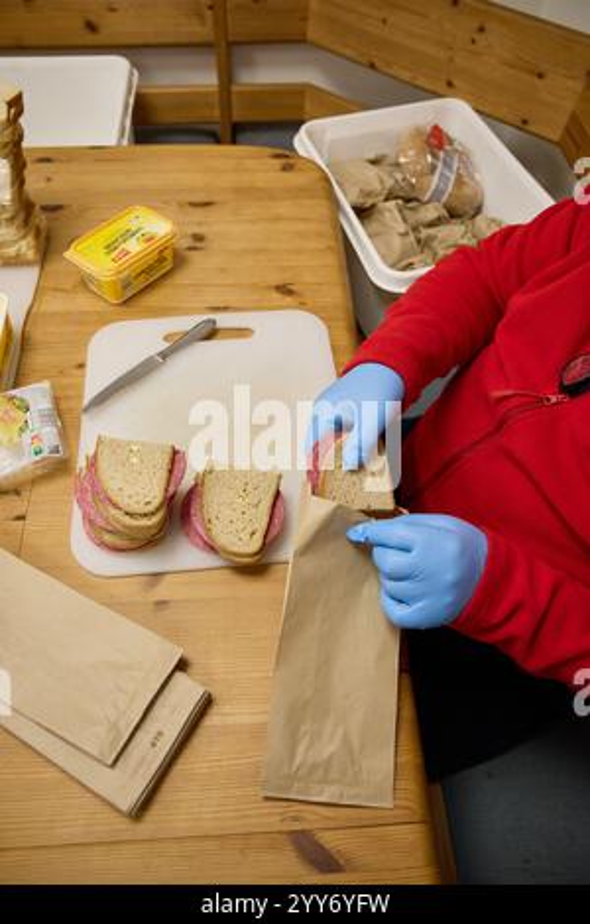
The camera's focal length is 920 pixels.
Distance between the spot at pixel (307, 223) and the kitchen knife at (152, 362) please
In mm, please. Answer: 291 mm.
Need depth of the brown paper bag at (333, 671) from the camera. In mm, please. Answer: 792 mm.
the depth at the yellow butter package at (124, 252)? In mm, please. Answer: 1039 mm.
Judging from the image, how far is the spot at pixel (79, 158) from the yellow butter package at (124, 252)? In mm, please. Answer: 238 mm.
